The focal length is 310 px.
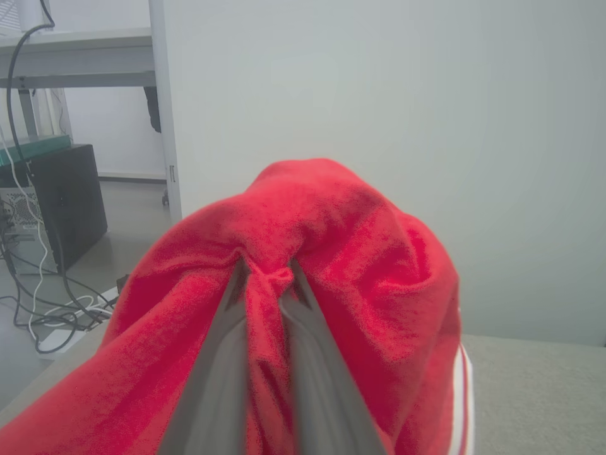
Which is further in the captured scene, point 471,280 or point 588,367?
point 471,280

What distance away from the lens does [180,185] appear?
1.984 ft

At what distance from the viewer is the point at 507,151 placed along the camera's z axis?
545 mm

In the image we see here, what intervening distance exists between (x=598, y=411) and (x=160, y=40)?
744 mm

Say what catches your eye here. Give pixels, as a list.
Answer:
- garment [348, 253]

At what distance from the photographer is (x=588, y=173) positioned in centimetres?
55.2

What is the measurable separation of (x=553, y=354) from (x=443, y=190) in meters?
0.290

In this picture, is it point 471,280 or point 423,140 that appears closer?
point 423,140

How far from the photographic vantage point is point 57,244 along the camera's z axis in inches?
41.62

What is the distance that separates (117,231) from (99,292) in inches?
22.60

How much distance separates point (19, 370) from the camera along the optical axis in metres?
0.740

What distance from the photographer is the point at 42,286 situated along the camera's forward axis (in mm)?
1047

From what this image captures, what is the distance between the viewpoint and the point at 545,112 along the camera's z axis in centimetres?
51.8

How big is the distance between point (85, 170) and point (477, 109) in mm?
1396

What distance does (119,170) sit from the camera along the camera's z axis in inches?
89.49

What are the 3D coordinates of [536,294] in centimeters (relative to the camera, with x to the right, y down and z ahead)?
(45.3, 13.0, 64.6)

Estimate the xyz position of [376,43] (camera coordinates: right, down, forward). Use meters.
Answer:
(0.112, -0.281, 0.480)

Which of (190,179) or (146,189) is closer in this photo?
(190,179)
